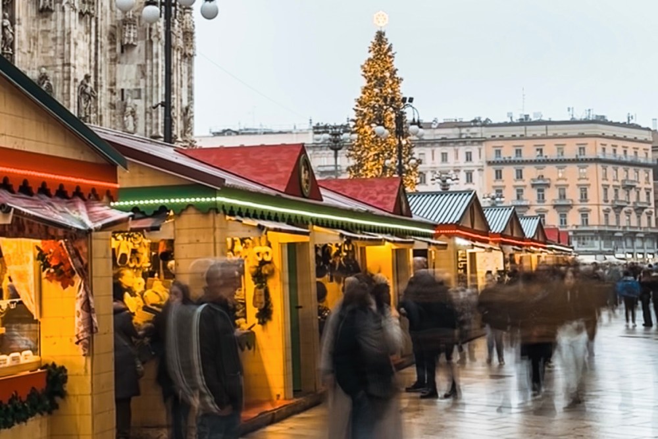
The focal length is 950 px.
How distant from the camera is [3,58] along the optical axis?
840cm

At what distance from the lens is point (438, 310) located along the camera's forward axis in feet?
48.6

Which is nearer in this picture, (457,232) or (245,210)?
(245,210)

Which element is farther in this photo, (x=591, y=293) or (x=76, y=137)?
(x=591, y=293)

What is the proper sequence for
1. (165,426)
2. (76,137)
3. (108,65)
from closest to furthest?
(76,137) < (165,426) < (108,65)

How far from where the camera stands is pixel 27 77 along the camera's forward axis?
8.79m

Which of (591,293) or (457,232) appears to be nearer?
(591,293)

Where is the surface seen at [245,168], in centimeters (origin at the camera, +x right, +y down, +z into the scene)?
(-138, -84, 1557)

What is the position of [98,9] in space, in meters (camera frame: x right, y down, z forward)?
(-10.84, -9.86, 44.47)

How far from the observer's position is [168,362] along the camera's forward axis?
25.6ft

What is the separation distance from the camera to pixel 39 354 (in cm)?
973

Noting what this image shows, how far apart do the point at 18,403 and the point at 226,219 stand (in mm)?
4175

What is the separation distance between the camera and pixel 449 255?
27.4m

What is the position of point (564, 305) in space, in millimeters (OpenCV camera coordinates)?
(3542, 1294, 14211)

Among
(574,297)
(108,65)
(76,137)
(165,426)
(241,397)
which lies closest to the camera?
(241,397)

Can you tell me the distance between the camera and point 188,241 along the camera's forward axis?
40.3 feet

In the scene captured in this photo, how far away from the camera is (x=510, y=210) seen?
3944 cm

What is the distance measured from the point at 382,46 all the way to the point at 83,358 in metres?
41.4

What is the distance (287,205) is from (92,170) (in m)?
4.90

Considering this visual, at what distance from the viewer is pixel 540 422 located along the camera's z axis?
1275 cm

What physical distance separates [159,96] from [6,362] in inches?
1685

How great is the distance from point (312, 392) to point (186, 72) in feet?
146

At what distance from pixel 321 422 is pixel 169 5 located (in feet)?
27.0
